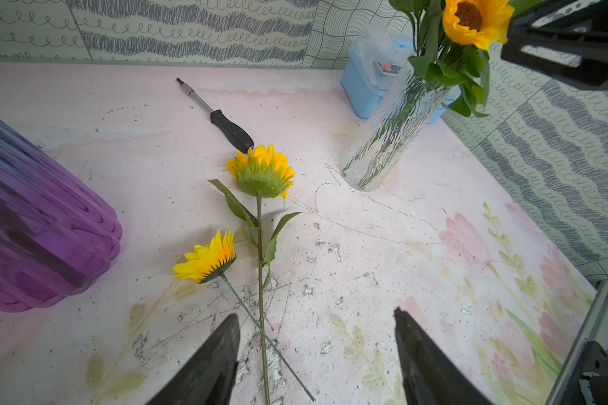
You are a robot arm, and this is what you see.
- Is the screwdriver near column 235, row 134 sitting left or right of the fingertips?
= left
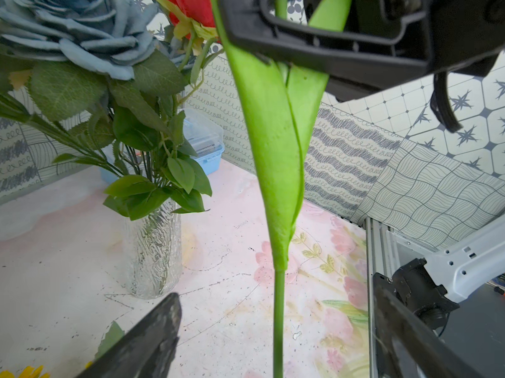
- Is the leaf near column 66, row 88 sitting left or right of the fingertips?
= left
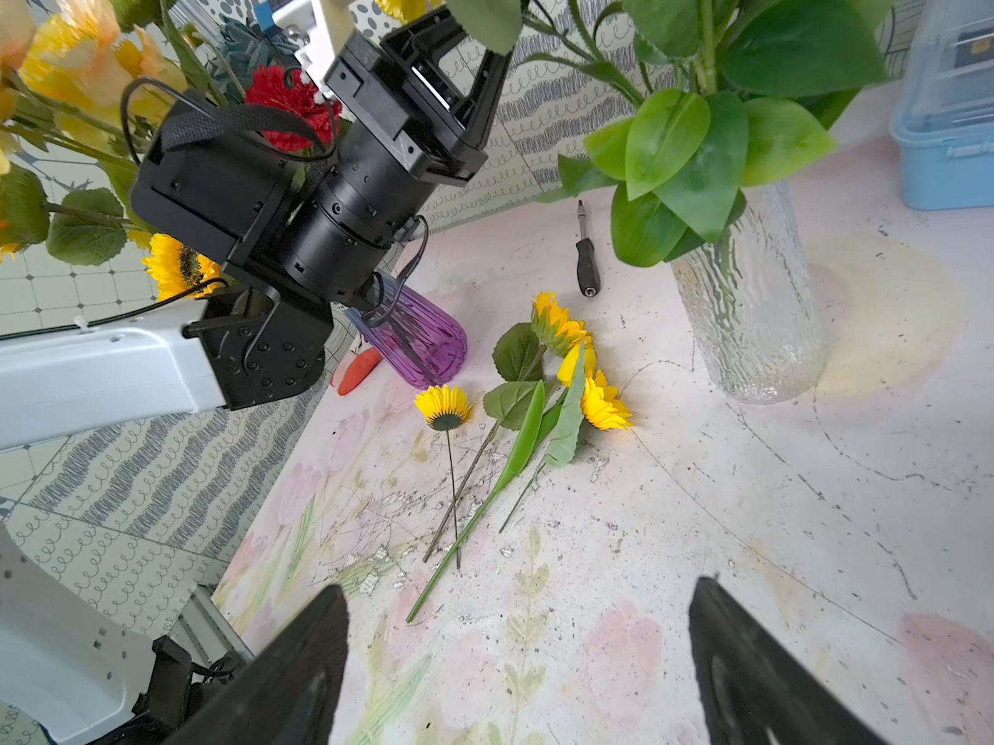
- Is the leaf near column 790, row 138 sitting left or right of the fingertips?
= right
